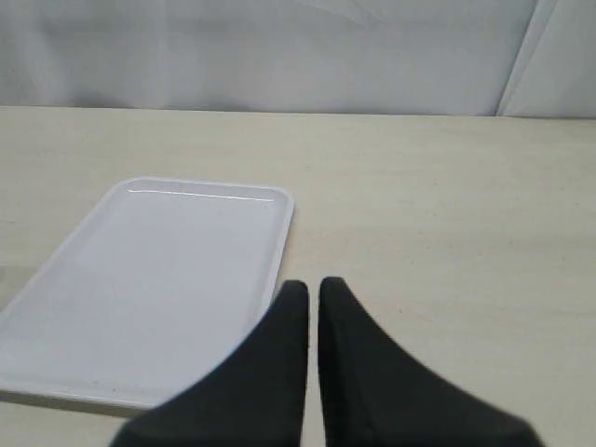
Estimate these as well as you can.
The range from the camera to the spot at pixel (192, 65) is 671 mm.
Looking through the camera, the spot at pixel (234, 379) is about 70 mm away.
The distance from the camera to the spot at pixel (125, 68) comes out to 680 mm.
Measured point to point, the spot at pixel (192, 65) and the spot at pixel (352, 389) are 666 mm apart.
The straight-line distance between the spot at pixel (160, 149) and the spot at pixel (422, 129) is 361 mm.
The spot at pixel (44, 318) is at a depth of 367 mm.
